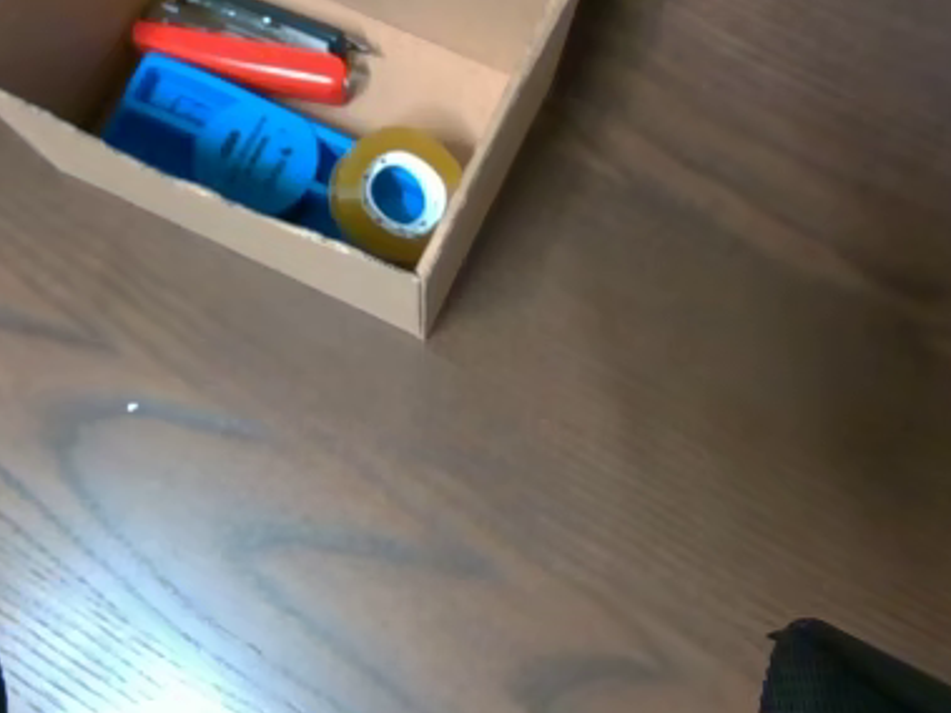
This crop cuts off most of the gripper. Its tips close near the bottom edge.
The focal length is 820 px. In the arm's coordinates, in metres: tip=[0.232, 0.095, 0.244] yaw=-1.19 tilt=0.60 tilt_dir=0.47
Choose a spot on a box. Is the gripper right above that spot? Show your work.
Box: at (457, 3)
Going straight down, the gripper lands at: (411, 569)
Error right in the image: about 0.020 m
Error up in the image: about 0.232 m
Image right, in the arm's axes = (cos(yaw), sin(yaw)) = (cos(-1.19), sin(-1.19)) = (0.372, -0.928)
Image up, in the arm's axes = (-sin(yaw), cos(yaw)) = (0.928, 0.372)
Move = error right * image right + error up * image up = 0.020 * (0.372, -0.928) + 0.232 * (0.928, 0.372) = (0.223, 0.068) m
New position = tip + move = (0.232, 0.095) + (0.223, 0.068) = (0.455, 0.163) m
Length of the move = sqrt(0.223^2 + 0.068^2) = 0.233 m
Lined up (within 0.02 m)? 0.233 >= 0.02, so no
